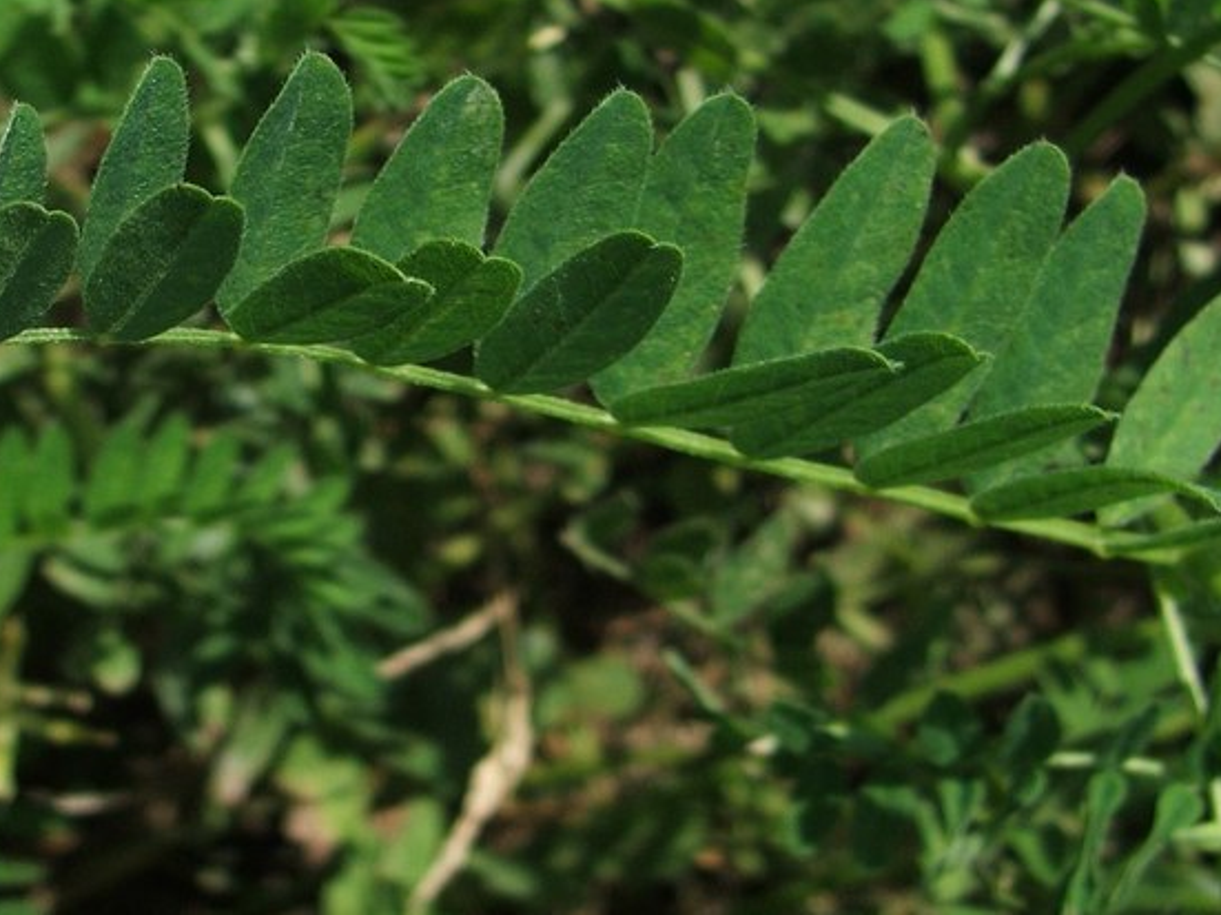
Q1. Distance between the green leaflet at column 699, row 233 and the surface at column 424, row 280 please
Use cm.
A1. Around 2.6cm, point to point.

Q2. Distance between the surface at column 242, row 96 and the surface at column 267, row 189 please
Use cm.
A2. Around 6.1cm, point to point.

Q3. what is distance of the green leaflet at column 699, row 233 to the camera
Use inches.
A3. I'd say 8.3in.

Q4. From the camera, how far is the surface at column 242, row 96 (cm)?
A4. The camera is 25.9cm from the surface at column 242, row 96.

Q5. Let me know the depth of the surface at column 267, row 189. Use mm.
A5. Close to 199mm.

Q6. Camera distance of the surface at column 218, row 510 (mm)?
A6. The depth is 261mm.

